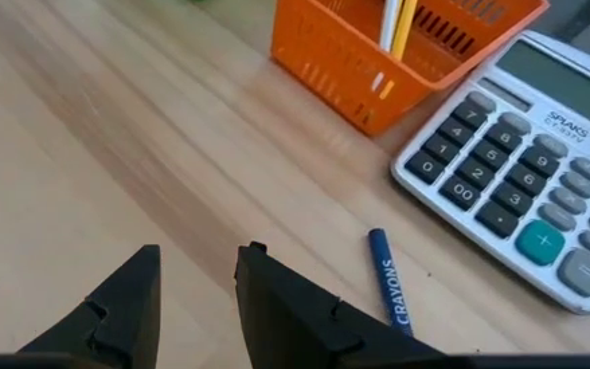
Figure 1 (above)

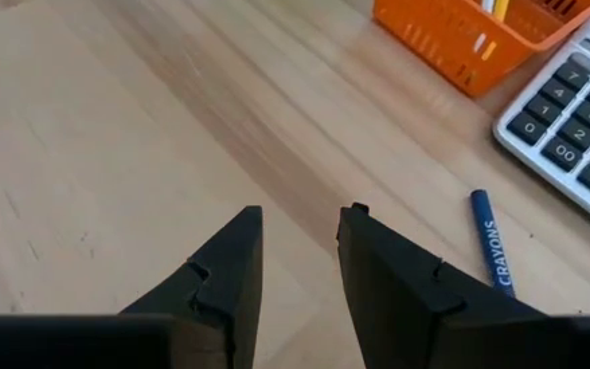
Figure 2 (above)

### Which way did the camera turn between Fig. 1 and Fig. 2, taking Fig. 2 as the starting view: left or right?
right

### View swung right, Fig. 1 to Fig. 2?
no

